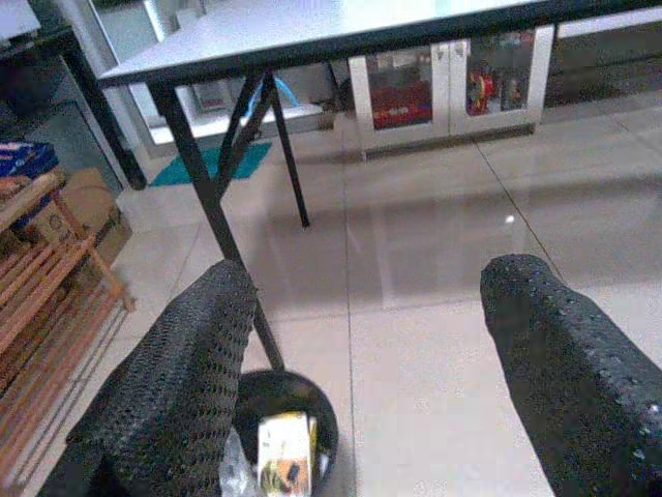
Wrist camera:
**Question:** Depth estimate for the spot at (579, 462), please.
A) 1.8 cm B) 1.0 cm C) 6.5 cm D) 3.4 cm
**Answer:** C) 6.5 cm

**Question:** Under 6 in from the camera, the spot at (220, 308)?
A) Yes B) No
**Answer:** A) Yes

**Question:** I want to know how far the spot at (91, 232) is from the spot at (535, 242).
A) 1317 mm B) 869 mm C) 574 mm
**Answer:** A) 1317 mm

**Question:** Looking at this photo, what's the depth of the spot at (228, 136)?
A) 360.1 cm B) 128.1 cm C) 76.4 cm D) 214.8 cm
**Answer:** C) 76.4 cm

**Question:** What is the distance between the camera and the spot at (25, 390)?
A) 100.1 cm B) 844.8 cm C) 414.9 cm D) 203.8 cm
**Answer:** A) 100.1 cm

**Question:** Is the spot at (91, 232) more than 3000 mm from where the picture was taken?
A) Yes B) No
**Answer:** B) No

